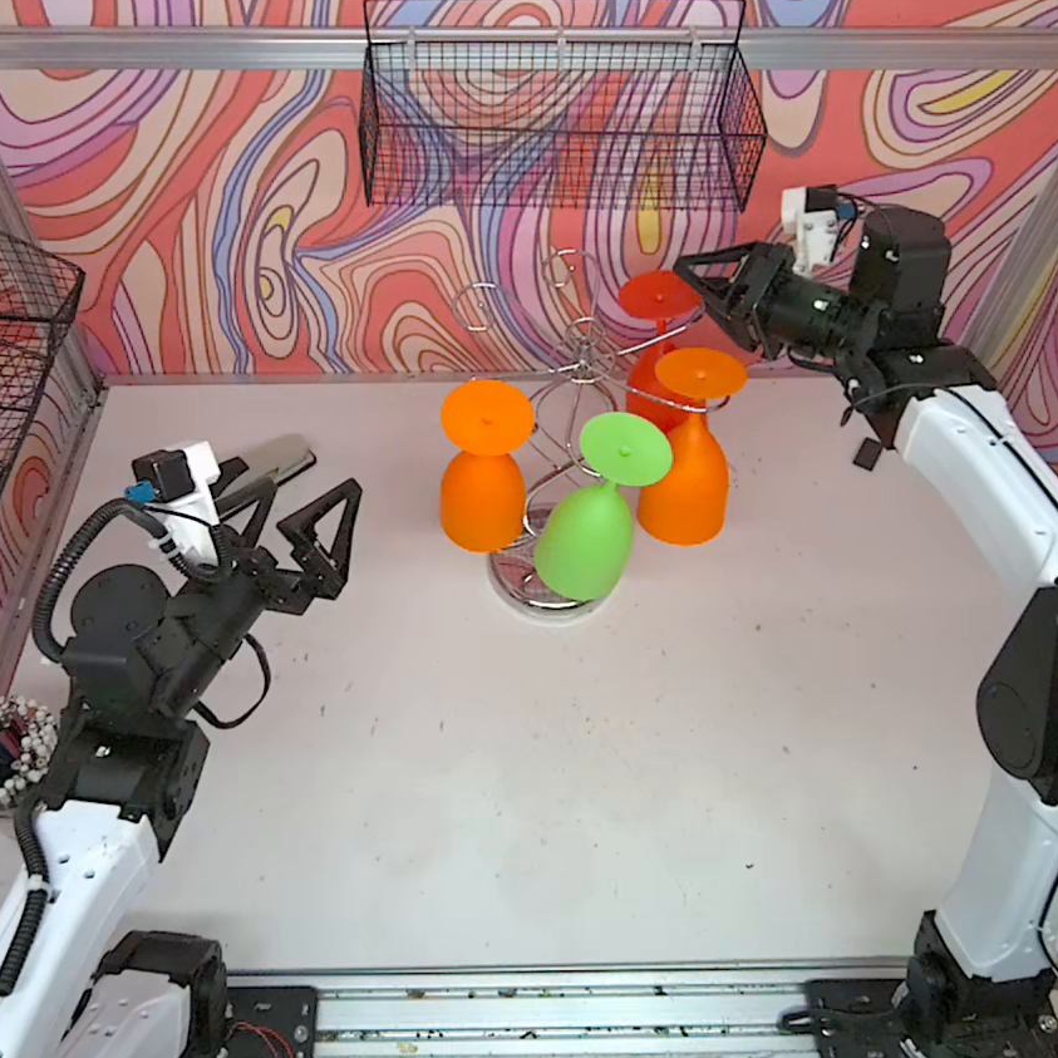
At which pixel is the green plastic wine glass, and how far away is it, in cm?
(581, 552), 79.4 cm
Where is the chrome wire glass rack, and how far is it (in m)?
(557, 296), 1.199 m
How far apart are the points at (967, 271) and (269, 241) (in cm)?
87.8
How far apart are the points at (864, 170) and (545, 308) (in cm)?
41.0
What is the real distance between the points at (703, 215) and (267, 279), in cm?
54.6
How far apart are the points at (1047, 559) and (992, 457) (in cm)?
8.8
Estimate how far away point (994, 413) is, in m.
0.63
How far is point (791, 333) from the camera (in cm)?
77.0
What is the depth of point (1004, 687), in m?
0.55
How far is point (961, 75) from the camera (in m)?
0.98
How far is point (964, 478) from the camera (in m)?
0.61
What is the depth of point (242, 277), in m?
1.16
